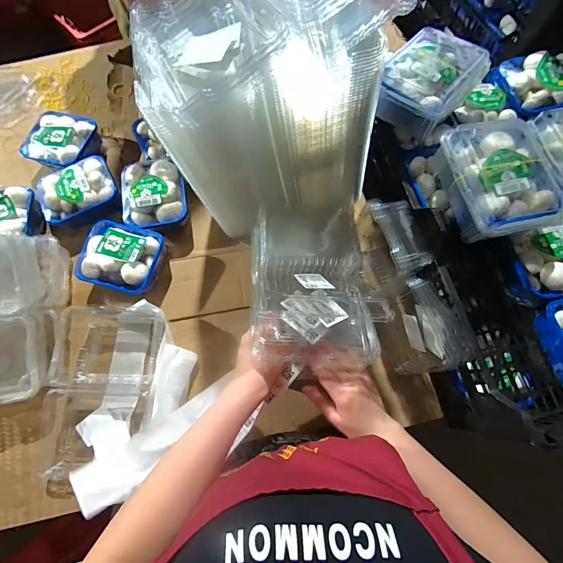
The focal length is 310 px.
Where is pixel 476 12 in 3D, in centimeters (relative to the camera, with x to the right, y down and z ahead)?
(39.7, -54.8, 64.0)

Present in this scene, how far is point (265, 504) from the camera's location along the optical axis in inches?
8.38

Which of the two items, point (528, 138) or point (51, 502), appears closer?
point (528, 138)

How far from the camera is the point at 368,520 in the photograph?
0.20m

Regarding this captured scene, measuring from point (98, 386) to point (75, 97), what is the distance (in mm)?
697

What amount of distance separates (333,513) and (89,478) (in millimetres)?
421

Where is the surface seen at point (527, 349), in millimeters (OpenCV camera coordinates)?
(377, 105, 482)

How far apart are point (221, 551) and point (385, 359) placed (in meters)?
0.46

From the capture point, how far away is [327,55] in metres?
0.34

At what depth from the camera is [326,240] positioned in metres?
0.68

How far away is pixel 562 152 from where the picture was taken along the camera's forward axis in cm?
51.6

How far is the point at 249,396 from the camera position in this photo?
1.256 feet

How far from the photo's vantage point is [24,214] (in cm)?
61.9

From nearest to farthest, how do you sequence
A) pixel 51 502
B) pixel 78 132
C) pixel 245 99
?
1. pixel 245 99
2. pixel 51 502
3. pixel 78 132

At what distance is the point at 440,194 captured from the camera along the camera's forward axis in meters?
0.50

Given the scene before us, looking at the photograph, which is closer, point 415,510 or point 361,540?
point 361,540

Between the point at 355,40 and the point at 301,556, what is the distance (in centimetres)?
44.0

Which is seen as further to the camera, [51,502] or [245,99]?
[51,502]

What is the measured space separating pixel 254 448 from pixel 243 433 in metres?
0.03

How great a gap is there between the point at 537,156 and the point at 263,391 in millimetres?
484

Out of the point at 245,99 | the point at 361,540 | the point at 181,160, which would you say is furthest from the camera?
the point at 181,160

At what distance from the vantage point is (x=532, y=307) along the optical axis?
47.5 cm

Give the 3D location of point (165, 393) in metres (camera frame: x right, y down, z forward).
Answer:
(-0.186, 0.180, 0.505)
